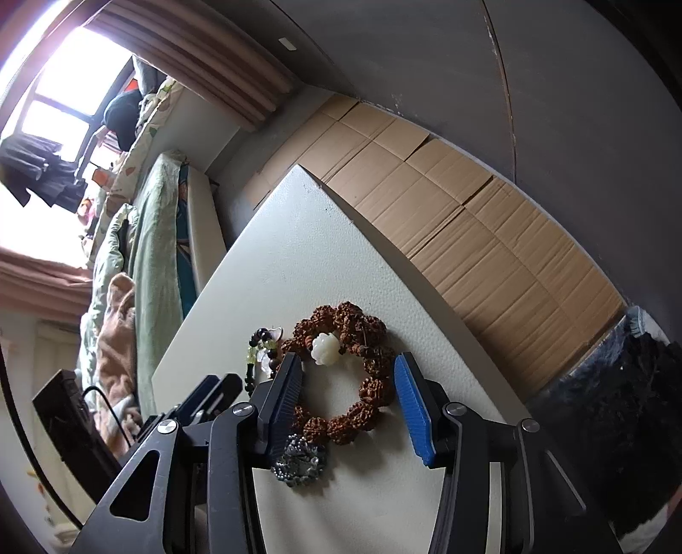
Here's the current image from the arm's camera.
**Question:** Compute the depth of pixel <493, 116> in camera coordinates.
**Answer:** 36.5 centimetres

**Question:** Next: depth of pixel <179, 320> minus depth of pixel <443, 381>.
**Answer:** 39.8 centimetres

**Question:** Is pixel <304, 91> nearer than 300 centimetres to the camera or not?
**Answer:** yes

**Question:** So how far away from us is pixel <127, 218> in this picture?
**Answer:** 72.6 centimetres

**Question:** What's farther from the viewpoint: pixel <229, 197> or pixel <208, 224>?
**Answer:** pixel <229, 197>

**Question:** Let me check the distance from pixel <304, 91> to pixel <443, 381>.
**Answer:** 161.7 centimetres

